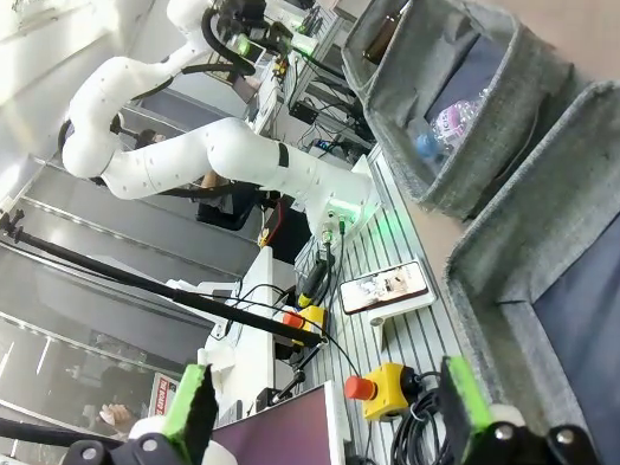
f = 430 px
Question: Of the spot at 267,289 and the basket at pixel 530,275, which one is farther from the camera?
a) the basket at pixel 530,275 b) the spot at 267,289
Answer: b) the spot at 267,289

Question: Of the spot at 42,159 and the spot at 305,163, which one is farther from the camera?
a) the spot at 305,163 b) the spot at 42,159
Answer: b) the spot at 42,159

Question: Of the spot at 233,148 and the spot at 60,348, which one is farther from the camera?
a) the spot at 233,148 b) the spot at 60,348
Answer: b) the spot at 60,348

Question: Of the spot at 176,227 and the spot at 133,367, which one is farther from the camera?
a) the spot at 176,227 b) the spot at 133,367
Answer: a) the spot at 176,227

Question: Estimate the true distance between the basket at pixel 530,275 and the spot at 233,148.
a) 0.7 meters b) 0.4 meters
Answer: a) 0.7 meters

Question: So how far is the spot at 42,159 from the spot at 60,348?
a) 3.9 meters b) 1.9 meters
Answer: b) 1.9 meters

